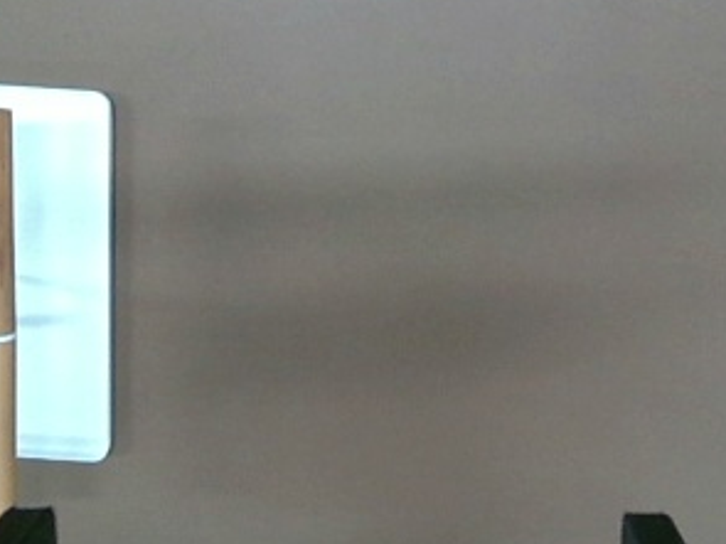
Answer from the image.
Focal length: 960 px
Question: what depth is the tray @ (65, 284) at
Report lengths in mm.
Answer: Roughly 603 mm.

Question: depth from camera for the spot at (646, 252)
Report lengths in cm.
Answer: Roughly 59 cm.

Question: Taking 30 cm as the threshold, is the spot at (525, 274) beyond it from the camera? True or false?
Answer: True.

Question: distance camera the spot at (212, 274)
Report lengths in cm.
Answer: Roughly 60 cm.

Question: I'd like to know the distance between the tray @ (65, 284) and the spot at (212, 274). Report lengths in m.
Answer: Roughly 0.09 m.

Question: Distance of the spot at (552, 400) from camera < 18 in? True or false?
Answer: False.

